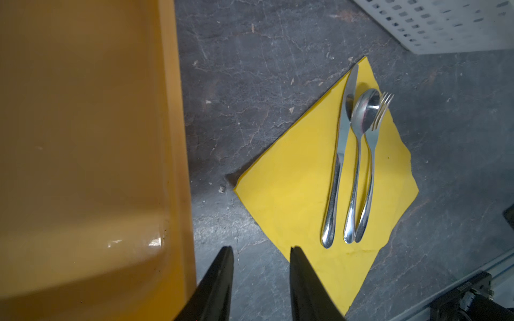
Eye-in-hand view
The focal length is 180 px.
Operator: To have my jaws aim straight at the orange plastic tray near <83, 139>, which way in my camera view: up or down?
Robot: up
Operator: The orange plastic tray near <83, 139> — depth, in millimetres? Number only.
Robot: 115
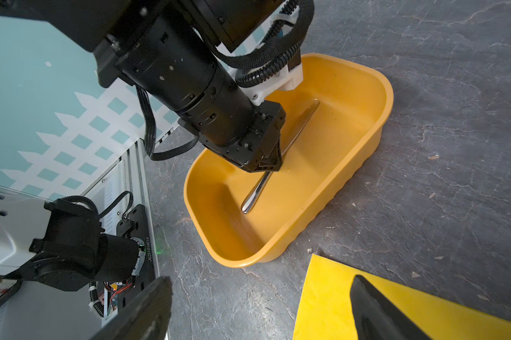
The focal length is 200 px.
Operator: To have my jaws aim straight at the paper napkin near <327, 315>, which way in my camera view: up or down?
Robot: down
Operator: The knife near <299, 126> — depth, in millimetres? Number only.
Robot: 303
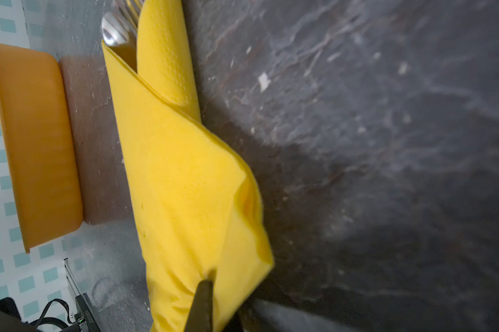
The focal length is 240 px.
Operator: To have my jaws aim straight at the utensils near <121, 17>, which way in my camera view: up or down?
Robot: up
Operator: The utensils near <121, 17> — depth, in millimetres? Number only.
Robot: 122
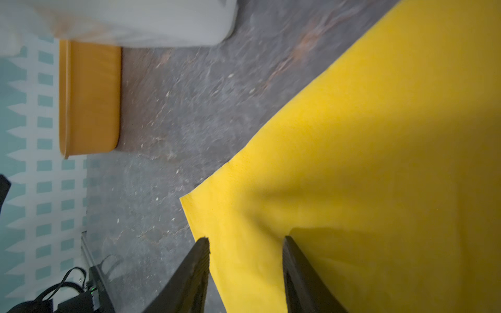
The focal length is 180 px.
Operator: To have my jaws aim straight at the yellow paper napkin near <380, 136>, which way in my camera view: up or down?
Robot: up
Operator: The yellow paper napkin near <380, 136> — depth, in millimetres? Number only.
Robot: 69
